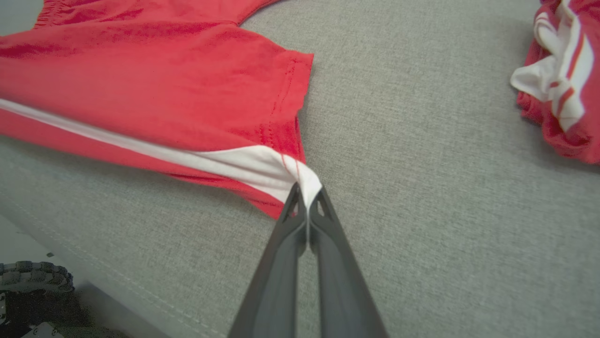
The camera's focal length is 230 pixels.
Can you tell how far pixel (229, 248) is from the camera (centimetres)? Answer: Depth: 12.7cm.
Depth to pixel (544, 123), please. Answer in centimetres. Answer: Depth: 13.1cm.
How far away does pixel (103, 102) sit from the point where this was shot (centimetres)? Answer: About 16.2cm.
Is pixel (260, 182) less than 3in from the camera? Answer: No.
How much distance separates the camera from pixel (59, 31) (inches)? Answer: Around 7.6in.
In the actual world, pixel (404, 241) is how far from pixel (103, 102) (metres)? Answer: It comes to 0.219m.
